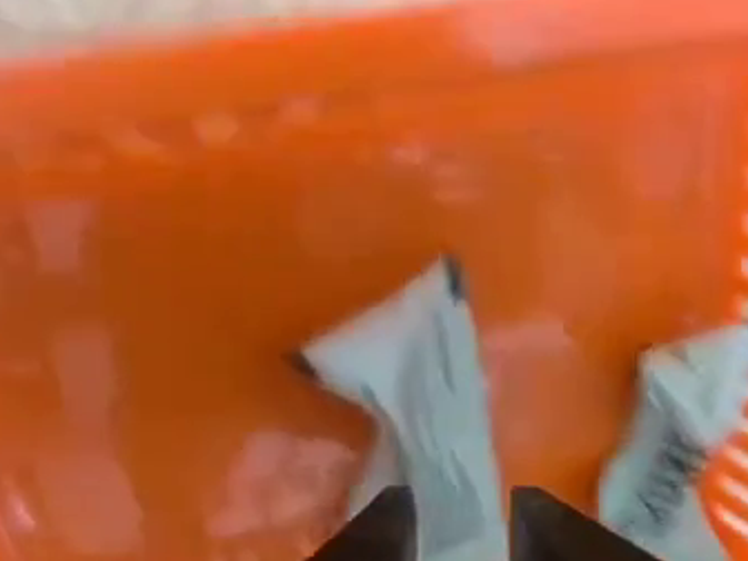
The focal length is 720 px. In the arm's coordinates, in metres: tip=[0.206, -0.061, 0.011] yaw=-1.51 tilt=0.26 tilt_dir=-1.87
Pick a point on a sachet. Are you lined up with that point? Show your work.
Sachet: at (419, 410)
Going straight down, the gripper lands at: (438, 477)
Gap right in the picture ~ -0.003 m
Gap up in the picture ~ 0.011 m
Picture right, in the arm's axes = (cos(yaw), sin(yaw)) = (cos(-1.51), sin(-1.51)) = (0.061, -0.998)
Picture up, in the arm's axes = (-sin(yaw), cos(yaw)) = (0.998, 0.061)
Move = gap right * picture right + gap up * picture up = -0.003 * (0.061, -0.998) + 0.011 * (0.998, 0.061) = (0.011, 0.004) m
New position = tip + move = (0.206, -0.061) + (0.011, 0.004) = (0.217, -0.057) m
Length of the move = sqrt(0.011**2 + 0.004**2) = 0.012 m
Lined up (within 0.02 m)? 0.012 < 0.02, so yes
